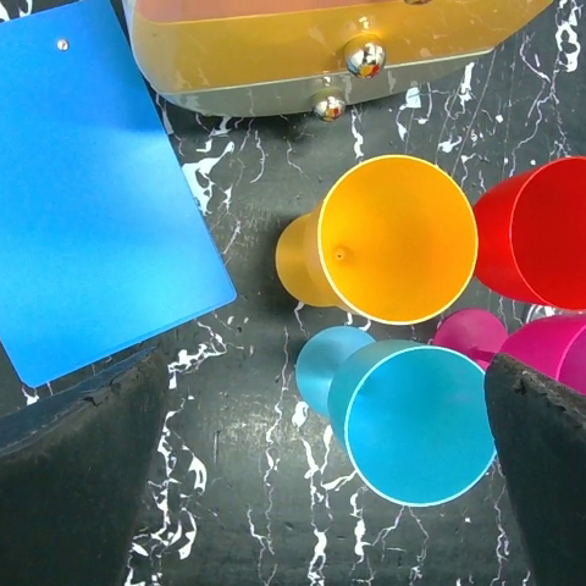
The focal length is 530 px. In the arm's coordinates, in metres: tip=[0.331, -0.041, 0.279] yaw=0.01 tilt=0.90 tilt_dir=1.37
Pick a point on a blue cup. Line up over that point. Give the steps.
Blue cup: at (394, 390)
Where the gripper would land: (242, 318)
Gap right in the image ≈ 0.093 m
Gap up in the image ≈ -0.045 m
Image right, in the arm's axes = (cos(yaw), sin(yaw)) = (cos(0.01), sin(0.01)) = (1.000, 0.010)
Image up, in the arm's axes = (-sin(yaw), cos(yaw)) = (-0.010, 1.000)
Move = gap right · image right + gap up · image up = 0.093 · (1.000, 0.010) + (-0.045) · (-0.010, 1.000) = (0.093, -0.044) m
Target = tip + move = (0.331, -0.041) + (0.093, -0.044) = (0.424, -0.085) m
Distance to move = √(0.093² + (-0.044)²) = 0.103 m
Lined up before moving (within 0.02 m)? 0.103 ≥ 0.02, so no
